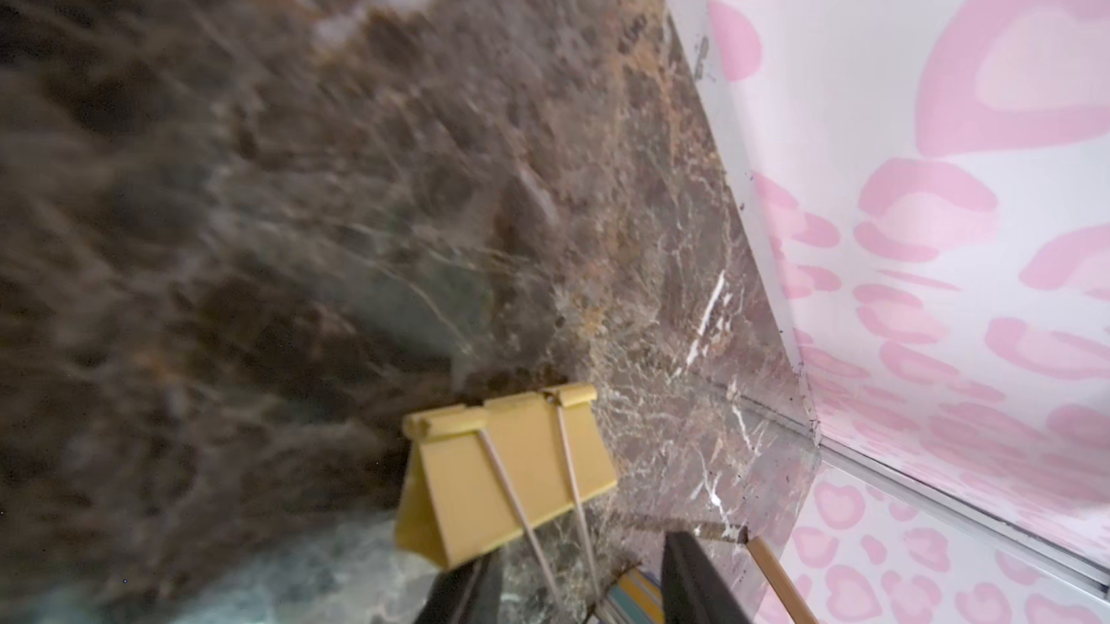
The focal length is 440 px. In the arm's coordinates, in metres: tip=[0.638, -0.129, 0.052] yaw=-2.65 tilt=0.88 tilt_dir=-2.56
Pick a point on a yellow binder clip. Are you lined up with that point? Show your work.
Yellow binder clip: pixel (506, 478)
Where the gripper would land, going straight down: (494, 484)
Gap right in the picture ≈ -0.009 m (measured parallel to the ground, though from here the point appears right of the landing spot)
Gap up in the picture ≈ 0.017 m
Picture right, in the arm's axes = (cos(yaw), sin(yaw)) = (cos(-2.65), sin(-2.65)) = (-0.882, -0.472)
Picture up, in the arm's axes = (-sin(yaw), cos(yaw)) = (0.472, -0.882)
Move = gap right × picture right + gap up × picture up = -0.009 × (-0.882, -0.472) + 0.017 × (0.472, -0.882) = (0.016, -0.011) m
Goal = tip + move = (0.638, -0.129) + (0.016, -0.011) = (0.654, -0.140) m
Distance to move = √(0.016² + (-0.011)²) = 0.019 m
Lined up (within 0.02 m)? 0.019 < 0.02, so yes
